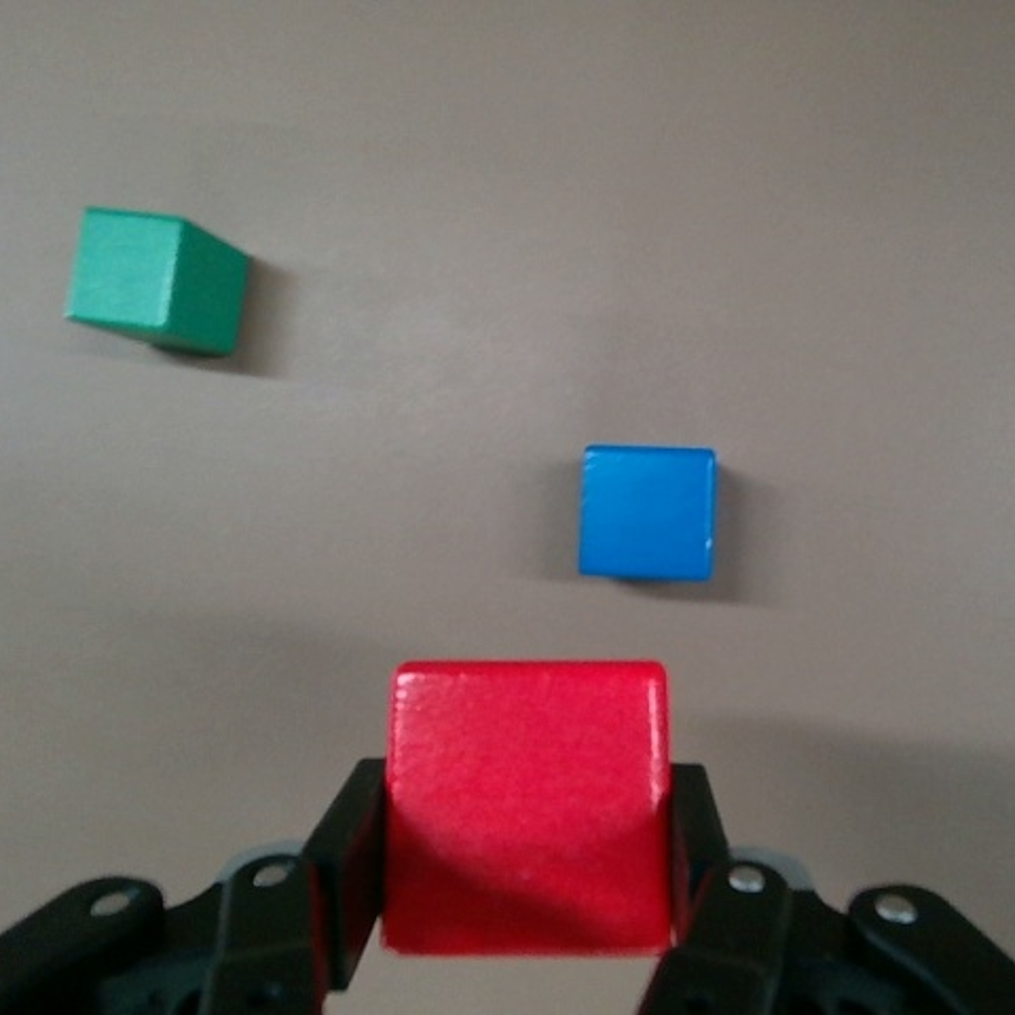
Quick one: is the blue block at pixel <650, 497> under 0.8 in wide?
no
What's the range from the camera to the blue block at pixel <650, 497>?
0.307 m
